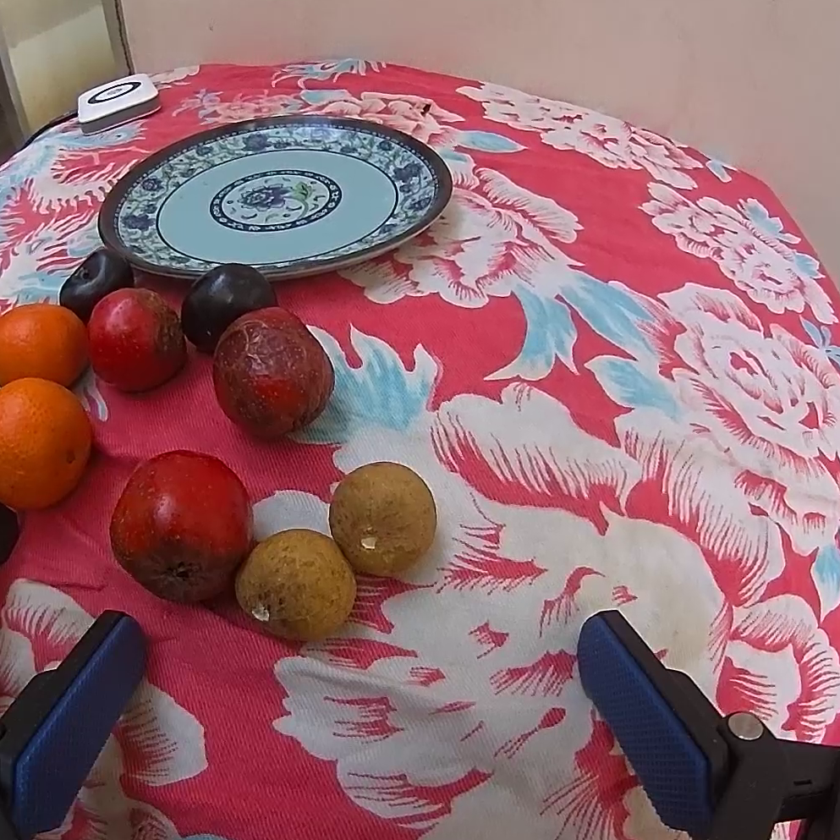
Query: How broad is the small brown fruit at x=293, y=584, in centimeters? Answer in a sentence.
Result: The width across the small brown fruit at x=293, y=584 works out to 2.3 cm.
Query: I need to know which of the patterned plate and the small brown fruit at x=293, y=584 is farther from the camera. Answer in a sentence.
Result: Measured from the camera, the farther of the patterned plate and the small brown fruit at x=293, y=584 is the patterned plate.
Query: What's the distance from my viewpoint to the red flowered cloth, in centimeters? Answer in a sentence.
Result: From where the picture was taken, the red flowered cloth is about 15.2 cm away.
